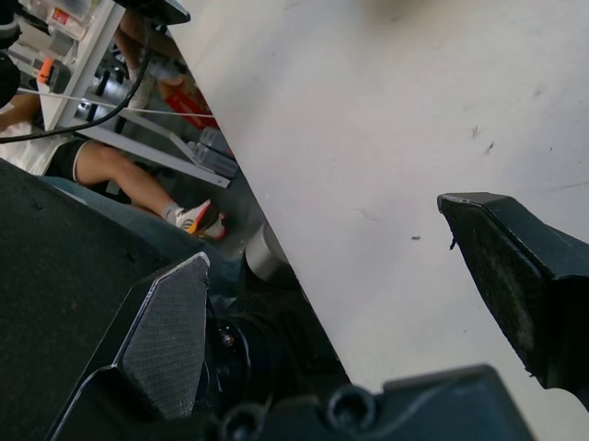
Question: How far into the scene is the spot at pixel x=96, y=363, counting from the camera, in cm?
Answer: It's 6.6 cm away.

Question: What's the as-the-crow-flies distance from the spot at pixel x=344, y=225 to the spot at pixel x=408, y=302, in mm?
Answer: Best guess: 56 mm.

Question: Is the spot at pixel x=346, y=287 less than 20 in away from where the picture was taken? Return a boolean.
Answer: true

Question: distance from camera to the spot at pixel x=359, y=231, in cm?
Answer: It's 19.3 cm away.

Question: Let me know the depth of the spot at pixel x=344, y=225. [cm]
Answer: That's 20.0 cm.

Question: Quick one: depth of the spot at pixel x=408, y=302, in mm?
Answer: It's 164 mm away.

